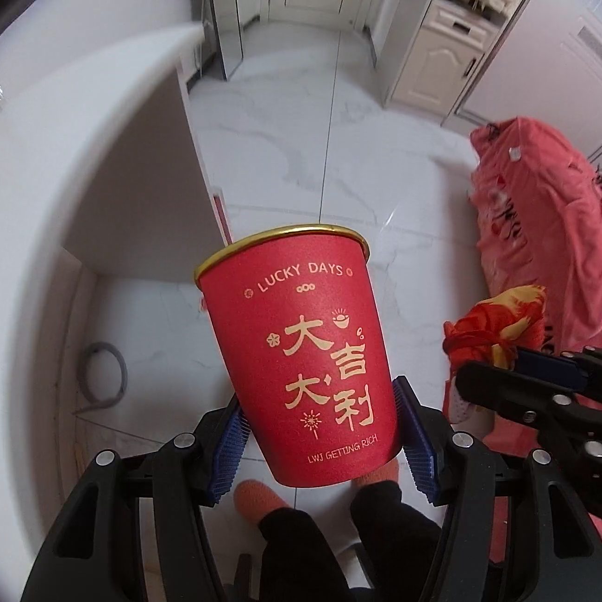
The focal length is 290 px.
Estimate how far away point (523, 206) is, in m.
0.67
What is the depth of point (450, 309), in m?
0.91
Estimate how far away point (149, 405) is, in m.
0.70
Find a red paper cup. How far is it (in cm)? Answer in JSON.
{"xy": [288, 295], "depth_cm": 8.0}
